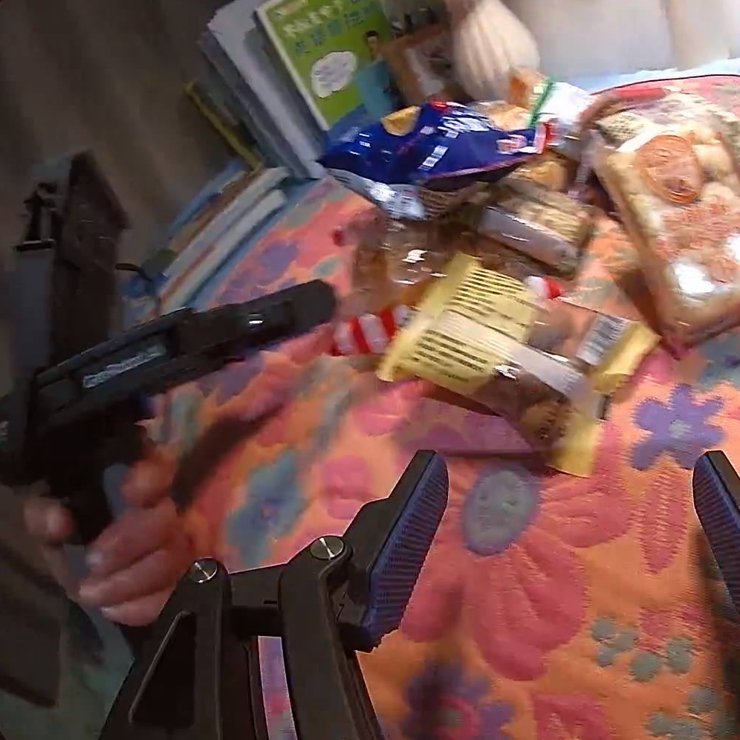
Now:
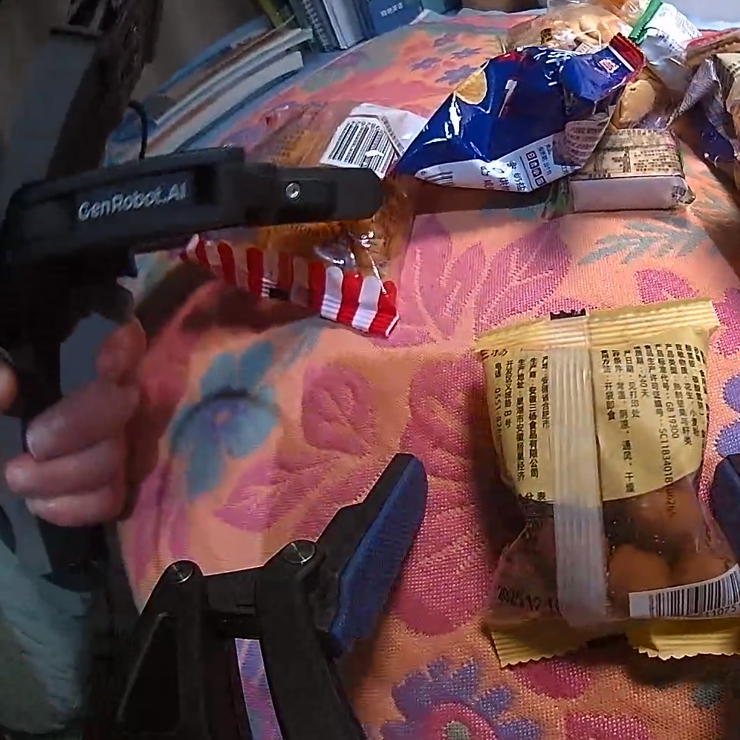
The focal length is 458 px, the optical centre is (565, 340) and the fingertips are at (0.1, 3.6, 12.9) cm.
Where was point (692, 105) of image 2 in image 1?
[588, 174]
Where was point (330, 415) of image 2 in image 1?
[345, 495]
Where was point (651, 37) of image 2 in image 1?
[543, 122]
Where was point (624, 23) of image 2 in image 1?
[526, 112]
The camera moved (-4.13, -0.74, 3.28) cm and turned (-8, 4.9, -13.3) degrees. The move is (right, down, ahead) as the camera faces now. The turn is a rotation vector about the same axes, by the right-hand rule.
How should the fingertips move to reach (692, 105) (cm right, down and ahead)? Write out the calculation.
Match in image 1: (588, 174)
Lens distortion: too large to triangulate
Depth: about 18.8 cm
Right of the camera: about 5.9 cm
Down from the camera: about -11.0 cm
Offset = (right, down, depth) - fingertips = (5.9, -11.0, 18.8) - (0.1, 3.6, 12.9) = (5.8, -14.6, 5.9) cm
If I closed now, would that point be between the fingertips? no
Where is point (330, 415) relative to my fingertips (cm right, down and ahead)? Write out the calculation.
Match in image 1: (345, 495)
Lens distortion: too large to triangulate
Depth: about 13.5 cm
Right of the camera: about -7.7 cm
Down from the camera: about 2.5 cm
Offset = (right, down, depth) - fingertips = (-7.7, 2.5, 13.5) - (0.1, 3.6, 12.9) = (-7.8, -1.1, 0.6) cm
If I closed now, would that point be between the fingertips? no
